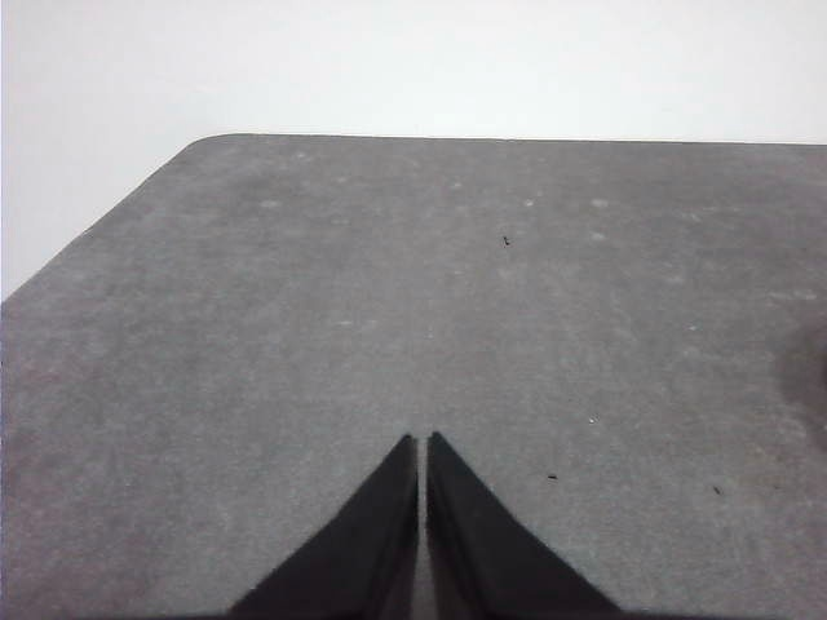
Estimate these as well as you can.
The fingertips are 0.117 m off the tabletop.
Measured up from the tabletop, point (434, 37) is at 0.109 m.
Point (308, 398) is 0.000 m above the tabletop.
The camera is 0.210 m above the tabletop.
